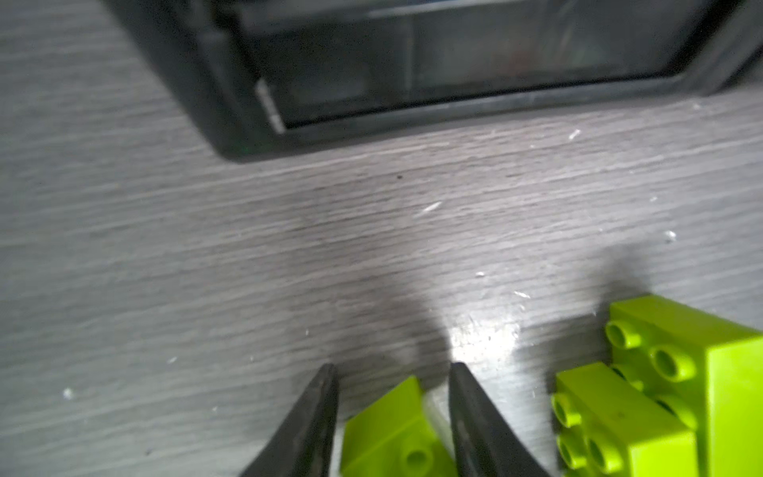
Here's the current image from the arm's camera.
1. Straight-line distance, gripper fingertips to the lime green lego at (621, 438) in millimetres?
69
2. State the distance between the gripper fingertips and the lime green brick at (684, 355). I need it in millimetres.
88
